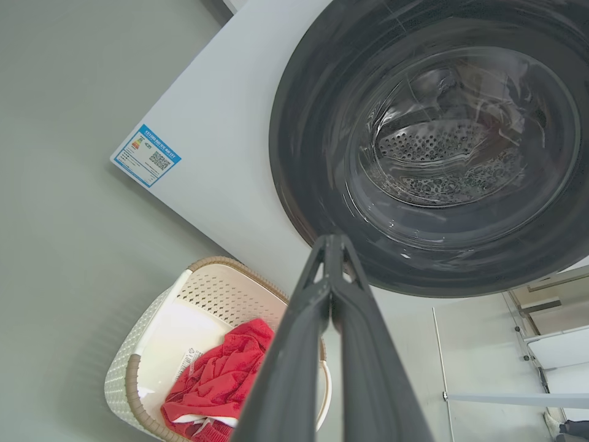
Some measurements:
Question: What's the distance to the spot at pixel (185, 96) from the camera position? Reply in plain English.
Answer: Close to 0.436 metres.

Question: What is the direct line distance between the spot at pixel (219, 155) and the spot at pixel (38, 23)? Reply in plain English.
Answer: roughly 0.460 metres

Question: The spot at pixel (519, 143) further away than the spot at pixel (38, 23)? (Y/N)
Answer: N

Question: Would the spot at pixel (251, 43) be more than 0.2 metres from the camera in this shot? (Y/N)
Answer: Y

